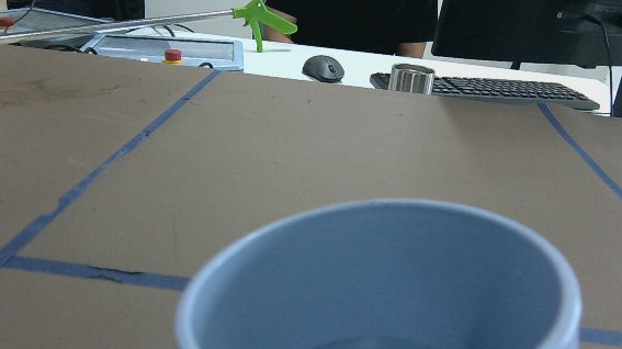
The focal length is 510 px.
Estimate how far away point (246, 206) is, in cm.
33.5
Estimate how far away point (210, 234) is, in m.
0.30
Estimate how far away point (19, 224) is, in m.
0.29
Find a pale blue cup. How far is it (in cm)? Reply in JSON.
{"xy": [372, 297], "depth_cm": 16.1}
